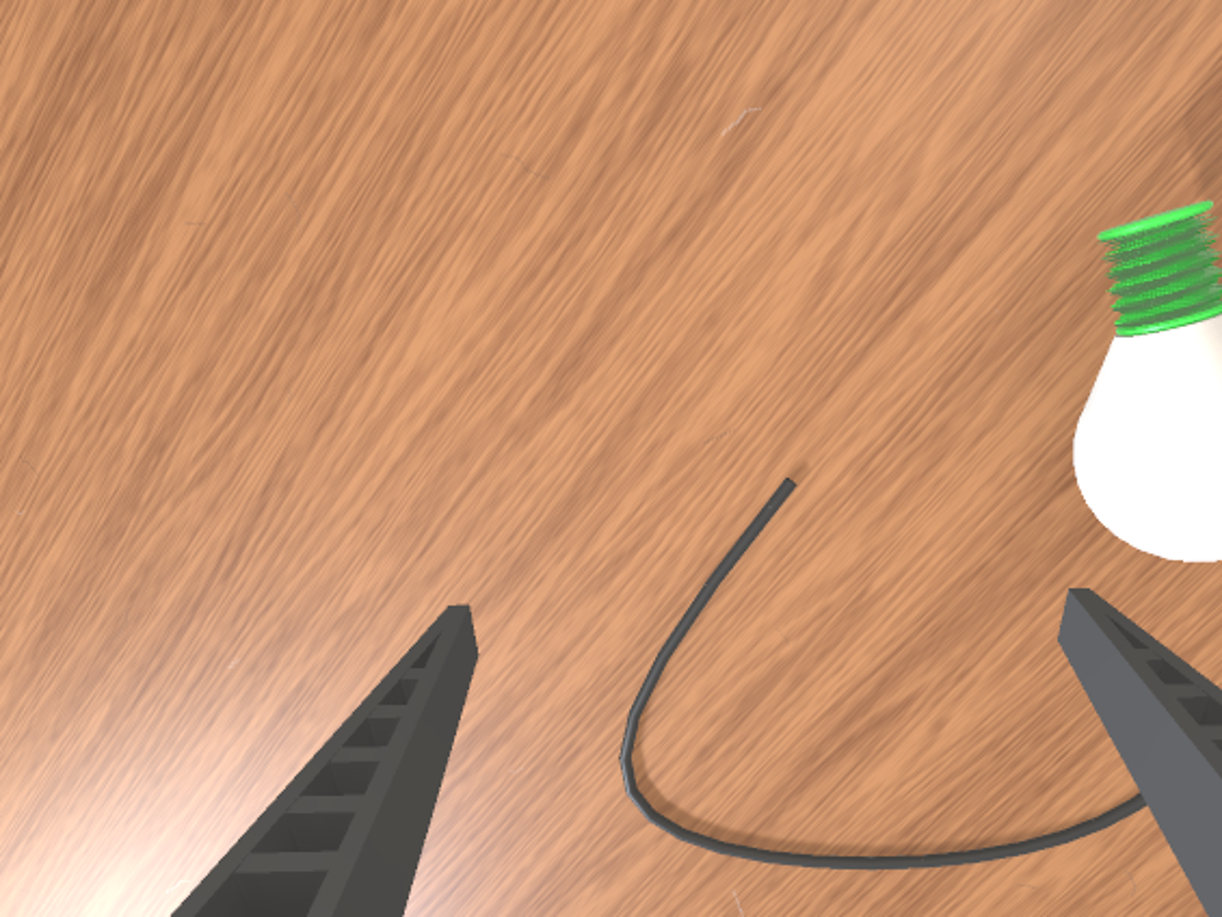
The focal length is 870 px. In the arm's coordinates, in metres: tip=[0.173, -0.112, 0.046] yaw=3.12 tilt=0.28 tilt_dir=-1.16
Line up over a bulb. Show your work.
Bulb: at (1194, 407)
Where the gripper would land: (784, 453)
Error right in the picture ≈ 0.094 m
Error up in the picture ≈ 0.019 m
Picture right, in the arm's axes = (cos(yaw), sin(yaw)) = (cos(3.12), sin(3.12)) = (-1.000, 0.022)
Picture up, in the arm's axes = (-sin(yaw), cos(yaw)) = (-0.022, -1.000)
Move = error right × picture right + error up × picture up = 0.094 × (-1.000, 0.022) + 0.019 × (-0.022, -1.000) = (-0.094, -0.017) m
Goal = tip + move = (0.173, -0.112) + (-0.094, -0.017) = (0.079, -0.129) m
Distance to move = √((-0.094)² + (-0.017)²) = 0.096 m
Already lined up (within 0.02 m)? 0.096 ≥ 0.02, so no
